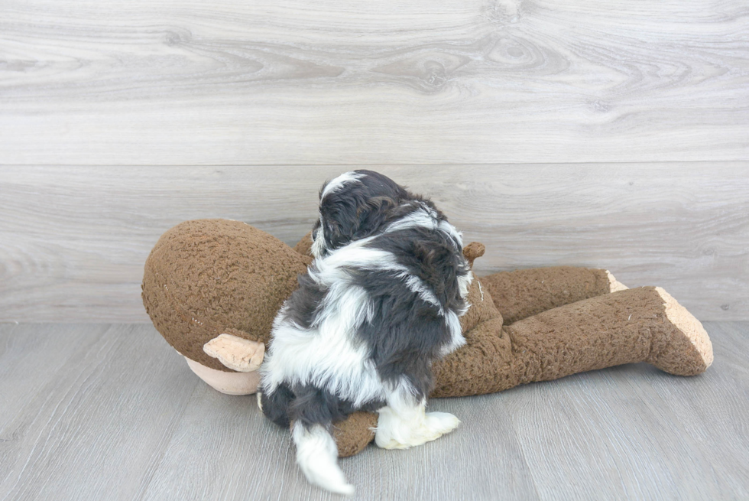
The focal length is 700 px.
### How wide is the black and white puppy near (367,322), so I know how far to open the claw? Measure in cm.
16.4 centimeters

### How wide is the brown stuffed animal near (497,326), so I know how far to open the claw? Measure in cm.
23.8 centimeters

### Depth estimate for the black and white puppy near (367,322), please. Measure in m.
0.621 meters

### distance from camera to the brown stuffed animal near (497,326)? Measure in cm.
74.8 centimeters

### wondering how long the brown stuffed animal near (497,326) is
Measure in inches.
23.3 inches

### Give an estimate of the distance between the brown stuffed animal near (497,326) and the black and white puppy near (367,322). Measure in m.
0.189 meters

